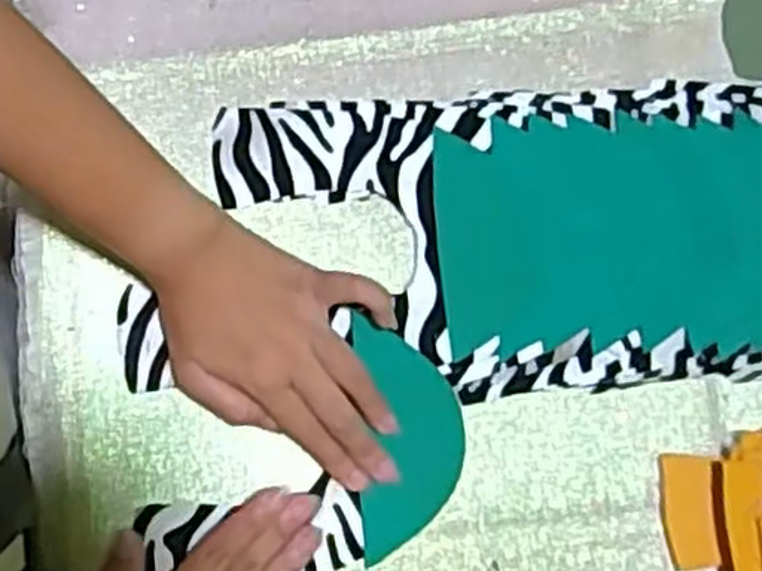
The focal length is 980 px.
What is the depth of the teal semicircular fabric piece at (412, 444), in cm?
47.8
